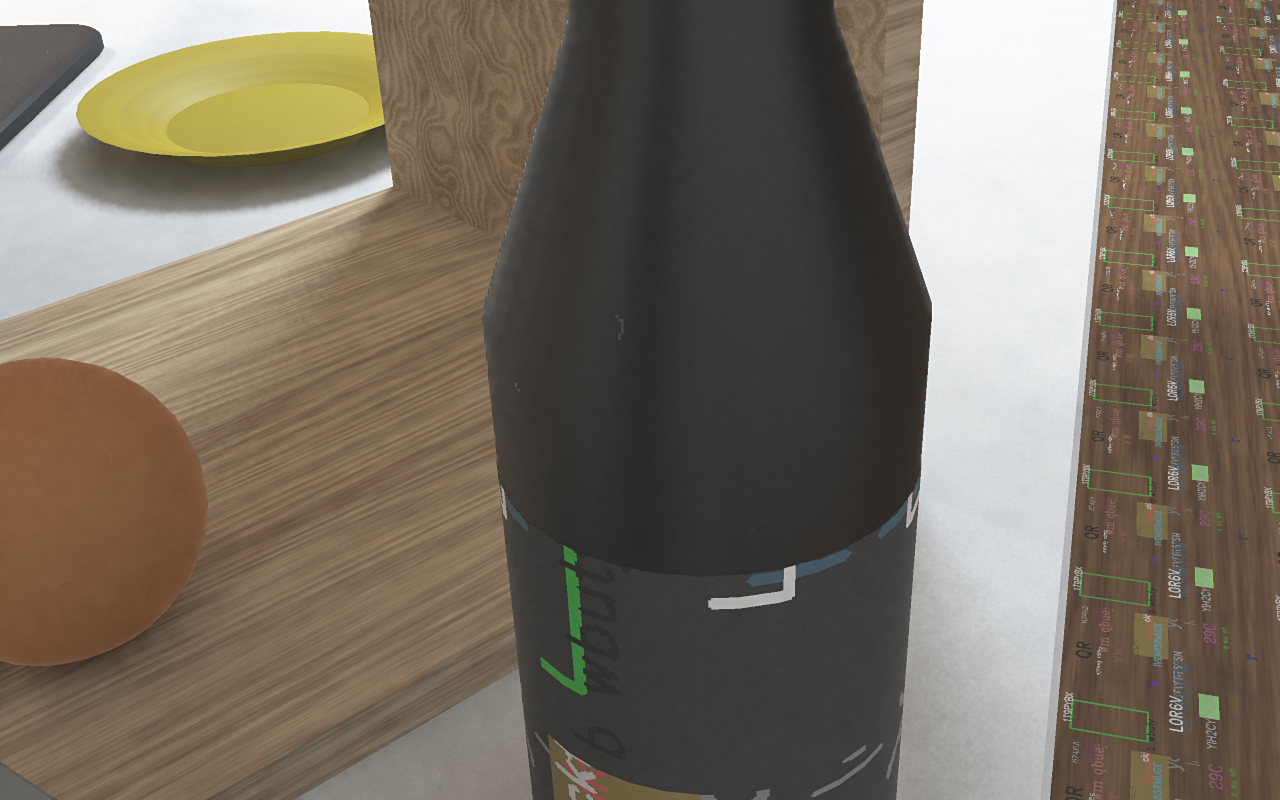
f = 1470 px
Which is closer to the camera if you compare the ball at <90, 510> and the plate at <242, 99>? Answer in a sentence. I'd say the ball.
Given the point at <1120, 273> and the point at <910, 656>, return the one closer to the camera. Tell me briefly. Looks like the point at <910, 656>.
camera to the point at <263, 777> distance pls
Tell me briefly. About 300 millimeters from the camera.
